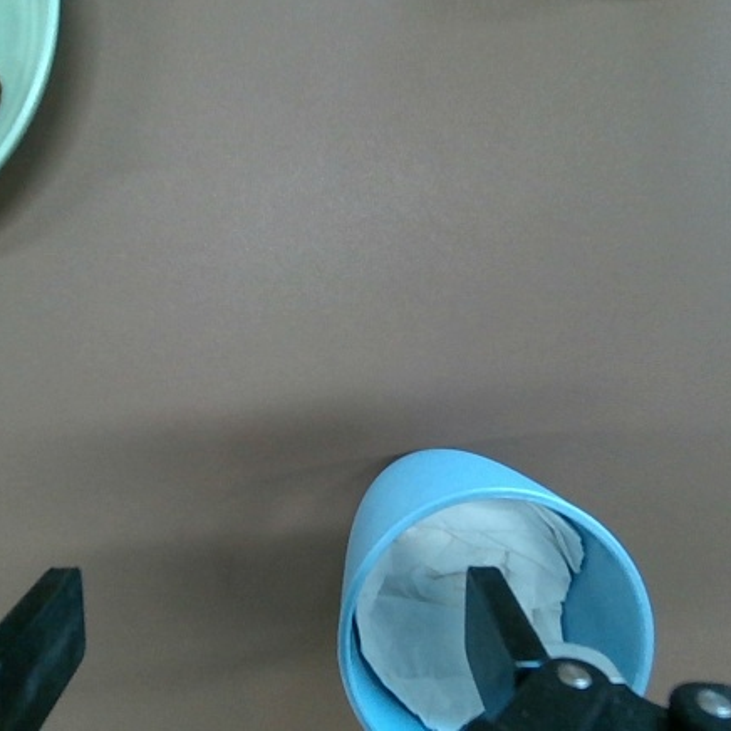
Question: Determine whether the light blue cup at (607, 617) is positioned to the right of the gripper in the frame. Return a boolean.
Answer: True

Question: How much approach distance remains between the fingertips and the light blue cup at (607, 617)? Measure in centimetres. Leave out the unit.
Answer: 1.3

